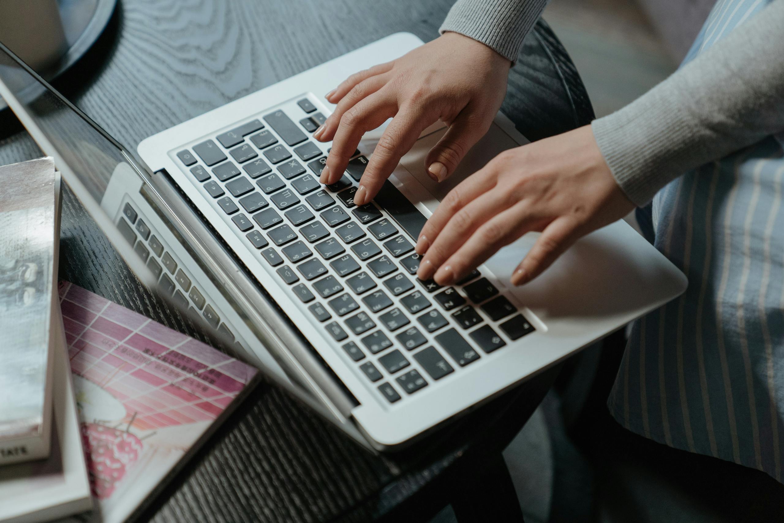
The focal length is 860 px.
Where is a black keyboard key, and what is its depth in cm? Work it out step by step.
Location: (401, 210)
Endpoints: (381, 186), (420, 231)
Apparent span = sqrt((420 - 381)**2 + (231 - 186)**2) = 60 px
Actual span ~ 4.7 cm
Depth = focal length * actual span / apparent span = 860 * 4.7 / 60 = 67.4 cm
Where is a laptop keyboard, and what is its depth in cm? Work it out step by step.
Location: (347, 253)
Endpoints: (216, 134), (469, 364)
Apparent span = sqrt((469 - 216)**2 + (364 - 134)**2) = 342 px
Actual span ~ 25.5 cm
Depth = focal length * actual span / apparent span = 860 * 25.5 / 342 = 64.1 cm
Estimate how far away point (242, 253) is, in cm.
64.6
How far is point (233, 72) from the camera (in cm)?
79.8
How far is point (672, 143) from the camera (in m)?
0.60
